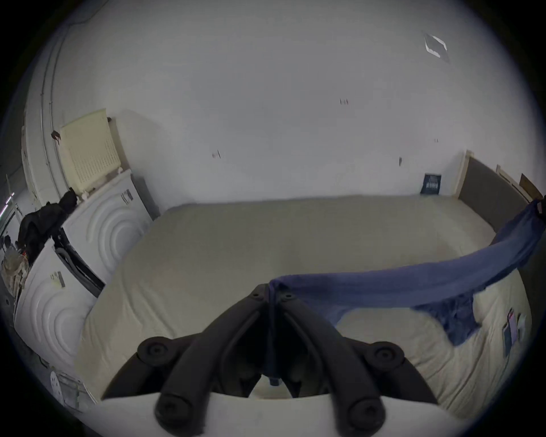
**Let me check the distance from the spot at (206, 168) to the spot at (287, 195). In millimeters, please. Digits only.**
460

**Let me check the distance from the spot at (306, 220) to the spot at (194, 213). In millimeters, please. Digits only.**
585

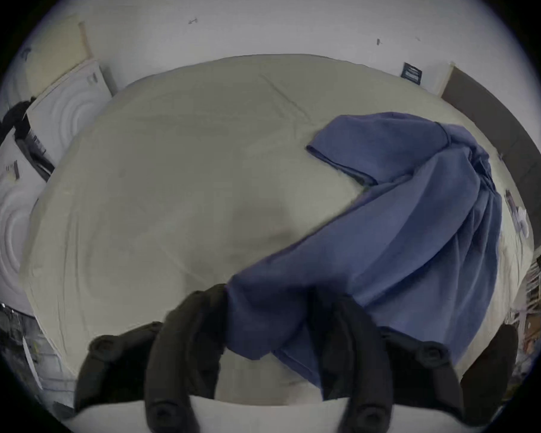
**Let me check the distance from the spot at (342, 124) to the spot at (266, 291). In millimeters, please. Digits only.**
193

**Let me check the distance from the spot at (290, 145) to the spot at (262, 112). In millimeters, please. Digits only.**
83

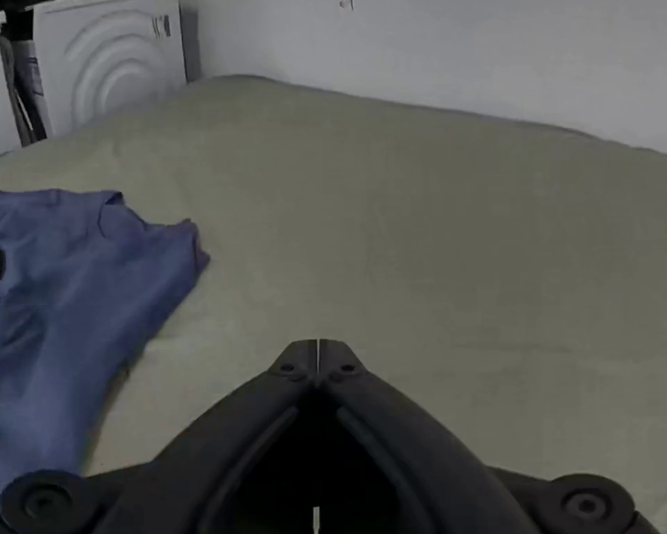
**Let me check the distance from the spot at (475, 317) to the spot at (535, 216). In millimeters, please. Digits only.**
237

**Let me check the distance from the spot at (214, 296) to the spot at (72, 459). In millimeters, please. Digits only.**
206

